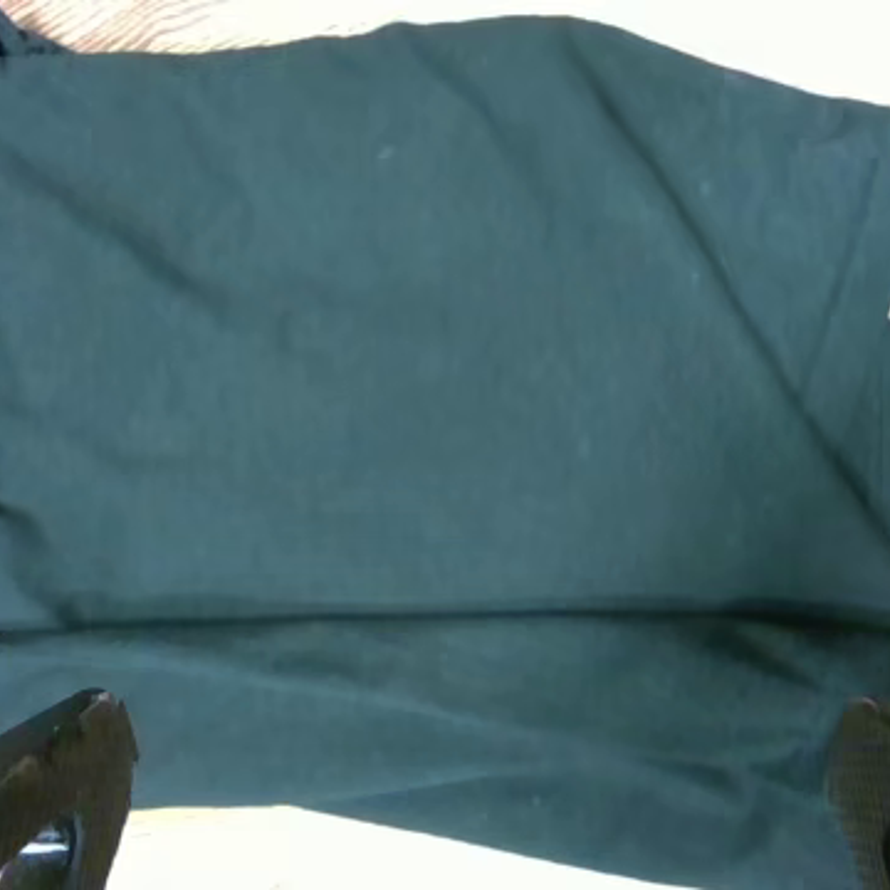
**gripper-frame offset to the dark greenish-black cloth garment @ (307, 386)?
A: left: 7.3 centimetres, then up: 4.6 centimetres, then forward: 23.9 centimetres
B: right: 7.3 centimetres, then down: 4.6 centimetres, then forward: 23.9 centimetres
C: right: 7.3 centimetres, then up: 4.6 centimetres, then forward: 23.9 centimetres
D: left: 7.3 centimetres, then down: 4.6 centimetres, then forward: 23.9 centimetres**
D: left: 7.3 centimetres, then down: 4.6 centimetres, then forward: 23.9 centimetres

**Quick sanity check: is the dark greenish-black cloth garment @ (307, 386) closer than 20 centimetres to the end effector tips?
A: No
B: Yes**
A: No

